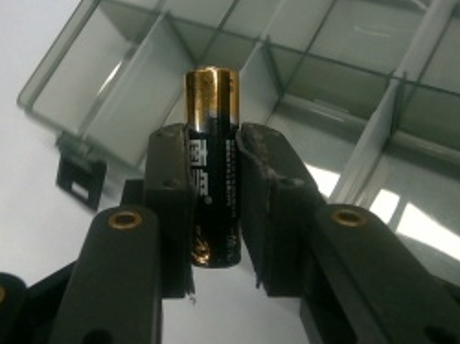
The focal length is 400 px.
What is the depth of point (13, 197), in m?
0.223
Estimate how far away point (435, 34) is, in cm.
14.9
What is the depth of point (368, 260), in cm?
6.1
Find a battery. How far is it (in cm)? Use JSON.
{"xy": [208, 81], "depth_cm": 8.9}
